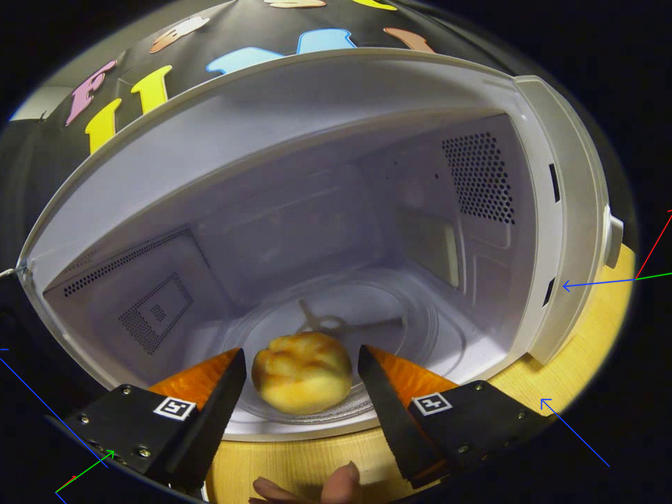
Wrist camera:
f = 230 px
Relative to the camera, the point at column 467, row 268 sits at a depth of 0.17 metres.
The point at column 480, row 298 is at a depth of 0.15 metres.
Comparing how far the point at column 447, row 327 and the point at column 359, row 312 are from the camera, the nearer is the point at column 447, row 327.
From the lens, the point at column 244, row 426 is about 0.11 metres away.
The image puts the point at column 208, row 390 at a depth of 0.08 metres.
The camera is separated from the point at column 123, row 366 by 0.08 metres.
